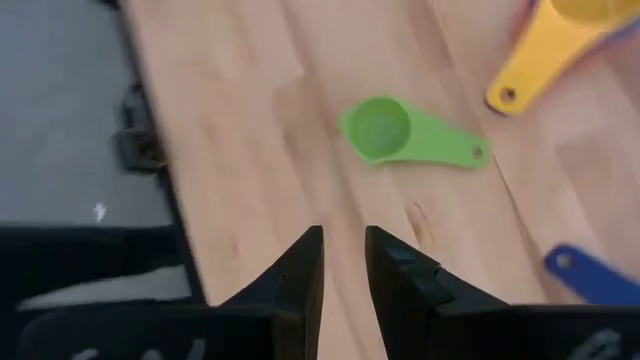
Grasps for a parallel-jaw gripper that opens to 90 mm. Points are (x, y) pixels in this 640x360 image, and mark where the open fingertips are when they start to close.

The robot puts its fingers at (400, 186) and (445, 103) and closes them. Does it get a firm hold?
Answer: Yes

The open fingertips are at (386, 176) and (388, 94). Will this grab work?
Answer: Yes

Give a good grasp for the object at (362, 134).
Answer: [[412, 173], [413, 98]]

